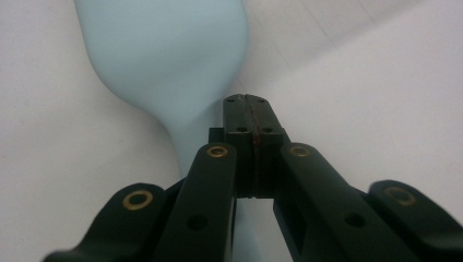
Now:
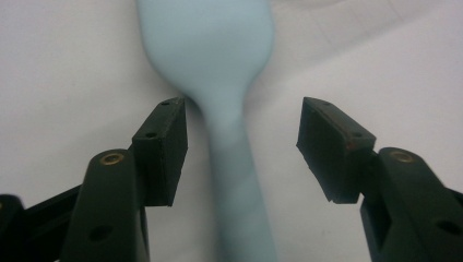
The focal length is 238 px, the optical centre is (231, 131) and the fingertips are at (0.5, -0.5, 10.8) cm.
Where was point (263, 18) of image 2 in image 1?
[234, 11]
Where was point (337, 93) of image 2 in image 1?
[338, 94]
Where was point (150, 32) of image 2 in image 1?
[92, 42]
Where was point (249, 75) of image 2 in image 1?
[221, 83]
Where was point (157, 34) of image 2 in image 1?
[102, 44]
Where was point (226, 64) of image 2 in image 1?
[191, 73]
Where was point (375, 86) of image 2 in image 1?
[383, 83]
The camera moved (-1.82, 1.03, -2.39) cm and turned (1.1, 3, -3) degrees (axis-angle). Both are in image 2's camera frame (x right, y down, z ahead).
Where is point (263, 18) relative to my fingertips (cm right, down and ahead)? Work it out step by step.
Same point in image 1: (234, 11)
Lens distortion: small
Corrected for the turn = (234, 11) rotated by (-1.1, -3, 3) degrees = (228, 17)
Disparity in x = 228 - 263 = -35 px
Pixels from centre = 228 - 231 = -3 px
Depth = (focal length × move right - pixels from centre × move ahead) / disparity = (238 × (-1.82) - (-3) × (-2.39)) / (-35) = (-433.16 - 7.17) / (-35) = -440.33 / (-35) = 12.6 cm
Right of the camera = (x - centre x) × depth / focal length = (263 - 231) × 12.6 / 238 = 1.7 cm
Down from the camera = (y - centre y) × depth / focal length = (18 - 131) × 12.6 / 238 = -6.0 cm
Offset = (right, down, depth) - fingertips = (1.7, -6.0, 12.6) - (0.5, -0.5, 10.8) = (1.2, -5.5, 1.8) cm
Would the fingertips close on that exact spot? no
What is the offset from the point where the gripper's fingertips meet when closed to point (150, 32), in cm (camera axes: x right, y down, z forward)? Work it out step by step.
Same point in image 1: (92, 42)
Lens distortion: small
Corrected for the turn = (92, 42) rotated by (-1.1, -3, 3) degrees = (81, 37)
Disparity in x = 81 - 150 = -69 px
Pixels from centre = 81 - 231 = -150 px
Depth = (focal length × move right - pixels from centre × move ahead) / disparity = (238 × (-1.82) - (-150) × (-2.39)) / (-69) = (-433.16 - 358.5) / (-69) = -791.66 / (-69) = 11.5 cm
Right of the camera = (x - centre x) × depth / focal length = (150 - 231) × 11.5 / 238 = -3.9 cm
Down from the camera = (y - centre y) × depth / focal length = (32 - 131) × 11.5 / 238 = -4.8 cm
Offset = (right, down, depth) - fingertips = (-3.9, -4.8, 11.5) - (0.5, -0.5, 10.8) = (-4.4, -4.3, 0.7) cm
Would the fingertips close on that exact spot? no
